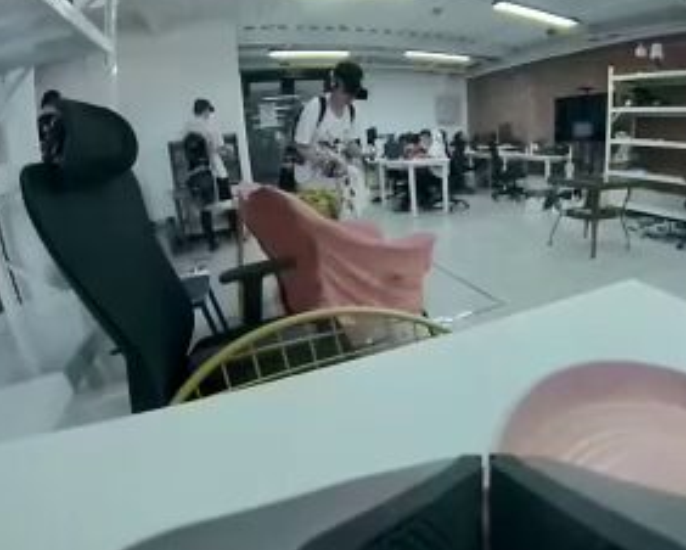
Input: From this vantage point, how far off is the spot at pixel [456, 171] (metres)? Just the number.
Output: 5.46
Input: At what distance from the camera does the spot at pixel [497, 164] appear (metres)? Just the number.
Output: 5.36
Input: Quick one: depth of the plate at [675, 436] (metres)? Just the number.
Output: 0.14
Input: For this image, determine the depth of the spot at pixel [553, 264]. I need it in metres. Just the number.
Output: 2.64
Input: Roughly how far is the spot at pixel [456, 171] from the plate at [675, 436] in the actual scene (metres)? Just the number.
Output: 5.79
Input: how far apart the spot at pixel [672, 37] and the spot at pixel [453, 264]
I need it in metres. Just the number.
Output: 4.35
Input: Estimate how far the spot at pixel [497, 164] lies from the spot at pixel [553, 264] in the physical scene. I need it in metres. Just the number.
Output: 3.29
